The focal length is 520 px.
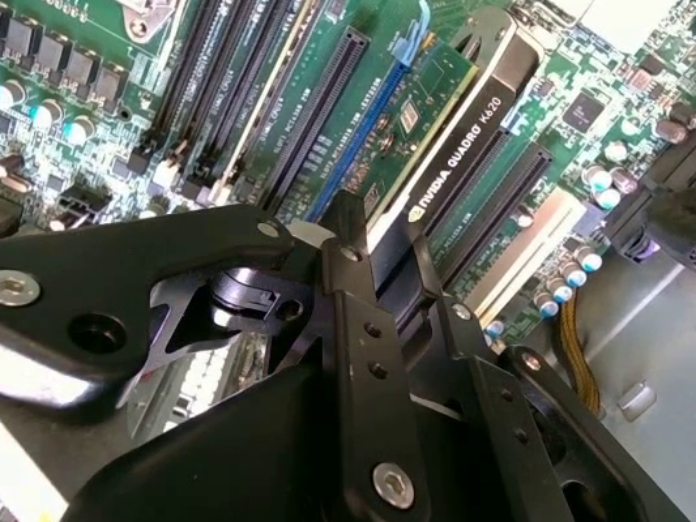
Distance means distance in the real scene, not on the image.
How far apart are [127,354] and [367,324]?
4.1cm

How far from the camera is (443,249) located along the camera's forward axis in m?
0.22

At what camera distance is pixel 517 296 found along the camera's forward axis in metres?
0.23

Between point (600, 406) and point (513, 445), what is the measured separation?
0.14 meters

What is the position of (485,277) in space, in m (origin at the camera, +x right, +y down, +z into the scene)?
(0.059, 0.007, 0.221)

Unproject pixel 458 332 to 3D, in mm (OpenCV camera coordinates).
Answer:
(25, 16, 115)

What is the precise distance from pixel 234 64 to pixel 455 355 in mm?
132

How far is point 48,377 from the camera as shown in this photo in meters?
0.06

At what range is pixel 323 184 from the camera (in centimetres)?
20.4

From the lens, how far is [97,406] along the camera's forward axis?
66 millimetres

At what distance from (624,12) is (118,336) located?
0.599 feet

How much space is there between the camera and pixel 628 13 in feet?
0.55

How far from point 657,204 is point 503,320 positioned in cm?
8.9

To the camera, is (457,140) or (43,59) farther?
(43,59)

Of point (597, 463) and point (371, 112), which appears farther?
point (371, 112)

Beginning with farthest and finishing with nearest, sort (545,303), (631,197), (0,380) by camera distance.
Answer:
(545,303) > (631,197) > (0,380)

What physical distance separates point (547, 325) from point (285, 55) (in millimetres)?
161

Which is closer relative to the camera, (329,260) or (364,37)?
(329,260)

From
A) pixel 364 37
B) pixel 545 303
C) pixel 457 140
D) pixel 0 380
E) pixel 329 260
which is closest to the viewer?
pixel 0 380

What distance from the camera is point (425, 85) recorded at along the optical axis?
0.16 metres

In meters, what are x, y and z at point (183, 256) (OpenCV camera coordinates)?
(-0.028, -0.001, 0.090)

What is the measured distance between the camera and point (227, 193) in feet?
0.61

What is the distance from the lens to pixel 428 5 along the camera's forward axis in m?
0.17
